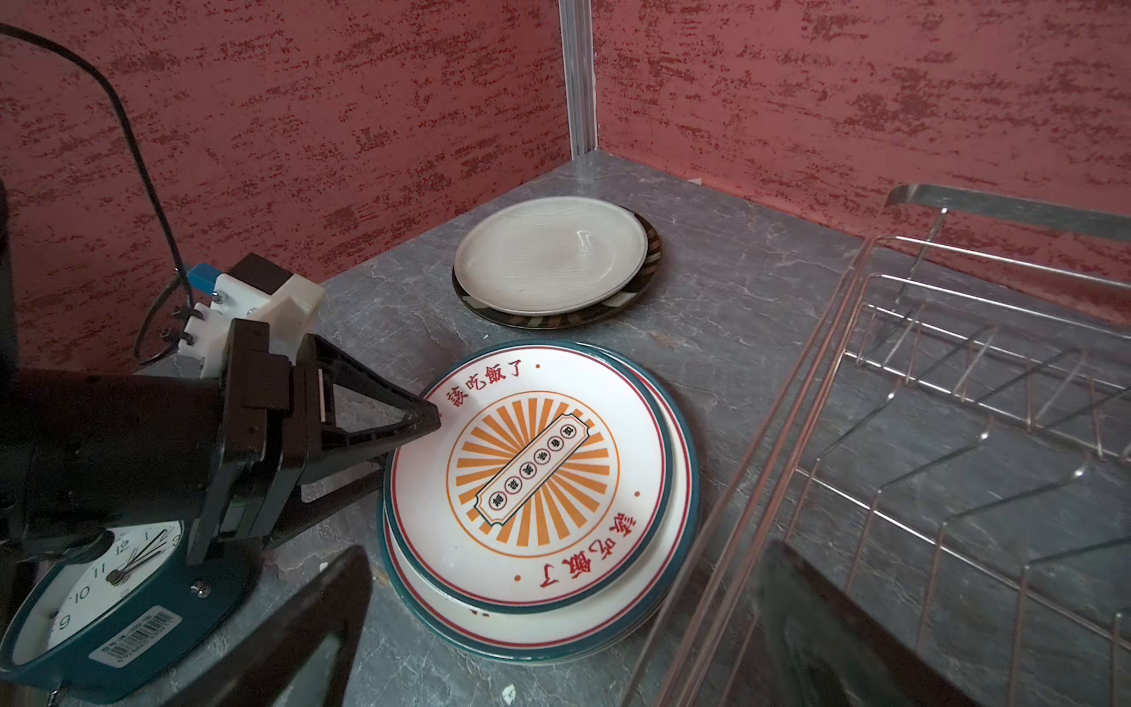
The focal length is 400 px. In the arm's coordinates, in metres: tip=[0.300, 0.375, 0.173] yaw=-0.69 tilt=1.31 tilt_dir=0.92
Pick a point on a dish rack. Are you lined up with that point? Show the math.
Dish rack: pixel (936, 462)
Going straight down, the gripper lands at: (597, 699)
Offset right in the image ≈ 0.227 m
Offset up in the image ≈ 0.103 m
Image right, in the arm's axes = (cos(yaw), sin(yaw)) = (cos(-0.69), sin(-0.69)) = (0.771, -0.637)
Image up, in the arm's axes = (-sin(yaw), cos(yaw)) = (0.637, 0.771)
Move = offset right × image right + offset up × image up = 0.227 × (0.771, -0.637) + 0.103 × (0.637, 0.771) = (0.241, -0.065) m
Target = tip + move = (0.300, 0.375) + (0.241, -0.065) = (0.541, 0.310) m
Distance to move = √(0.241² + (-0.065)²) = 0.250 m
Lined up (within 0.02 m)? 0.250 ≥ 0.02, so no
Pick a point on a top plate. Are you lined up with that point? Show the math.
Top plate: pixel (548, 256)
Going straight down, the gripper lands at: (597, 699)
Offset right in the image ≈ -0.024 m
Offset up in the image ≈ 0.353 m
Image right, in the arm's axes = (cos(yaw), sin(yaw)) = (cos(-0.69), sin(-0.69)) = (0.771, -0.637)
Image up, in the arm's axes = (-sin(yaw), cos(yaw)) = (0.637, 0.771)
Move = offset right × image right + offset up × image up = -0.024 × (0.771, -0.637) + 0.353 × (0.637, 0.771) = (0.206, 0.287) m
Target = tip + move = (0.300, 0.375) + (0.206, 0.287) = (0.506, 0.662) m
Distance to move = √(0.206² + 0.287²) = 0.353 m
Lined up (within 0.02 m)? 0.353 ≥ 0.02, so no
